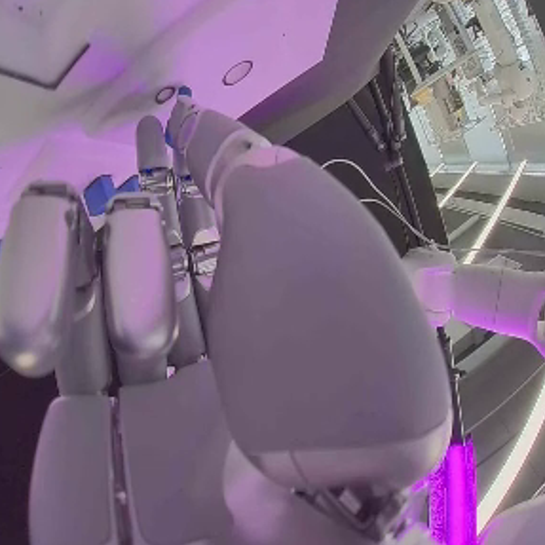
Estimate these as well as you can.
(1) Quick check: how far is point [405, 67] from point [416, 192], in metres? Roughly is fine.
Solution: Around 2.13 m.
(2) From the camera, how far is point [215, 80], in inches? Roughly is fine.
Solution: I'd say 5 in.
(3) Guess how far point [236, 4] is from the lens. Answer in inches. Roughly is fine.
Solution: Maybe 3 in.
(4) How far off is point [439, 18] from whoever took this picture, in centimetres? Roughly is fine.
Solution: Somewhere near 211 cm.
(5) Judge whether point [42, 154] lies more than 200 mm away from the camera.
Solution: no
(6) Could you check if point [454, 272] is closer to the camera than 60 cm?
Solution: yes
